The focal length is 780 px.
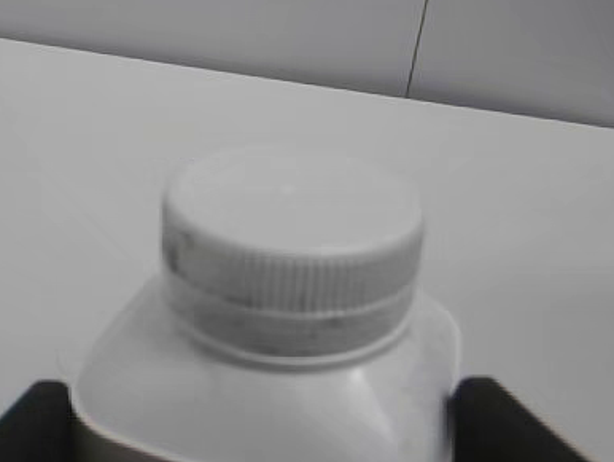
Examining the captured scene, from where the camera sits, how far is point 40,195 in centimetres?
38.8

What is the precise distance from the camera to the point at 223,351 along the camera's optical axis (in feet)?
0.315

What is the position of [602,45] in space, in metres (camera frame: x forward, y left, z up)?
(0.544, -0.197, 0.125)

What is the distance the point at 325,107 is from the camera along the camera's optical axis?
538 mm

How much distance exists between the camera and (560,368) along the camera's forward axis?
0.332m

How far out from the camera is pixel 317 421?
0.095 m

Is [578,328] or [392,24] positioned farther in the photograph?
[392,24]

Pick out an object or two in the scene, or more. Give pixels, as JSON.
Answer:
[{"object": "cap", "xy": [295, 238]}]

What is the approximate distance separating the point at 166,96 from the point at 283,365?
44.8 cm

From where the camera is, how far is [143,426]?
9.7 centimetres

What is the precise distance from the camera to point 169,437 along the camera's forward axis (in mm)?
96

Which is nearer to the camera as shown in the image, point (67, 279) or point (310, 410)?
point (310, 410)

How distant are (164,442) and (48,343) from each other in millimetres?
217

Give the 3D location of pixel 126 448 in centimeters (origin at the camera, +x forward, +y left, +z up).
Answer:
(9.7, 2.3, -2.7)

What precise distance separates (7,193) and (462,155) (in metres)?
0.275

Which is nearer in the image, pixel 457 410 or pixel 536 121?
pixel 457 410

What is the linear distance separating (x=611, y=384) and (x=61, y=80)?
38.4 centimetres

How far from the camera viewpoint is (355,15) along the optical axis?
1.787 feet
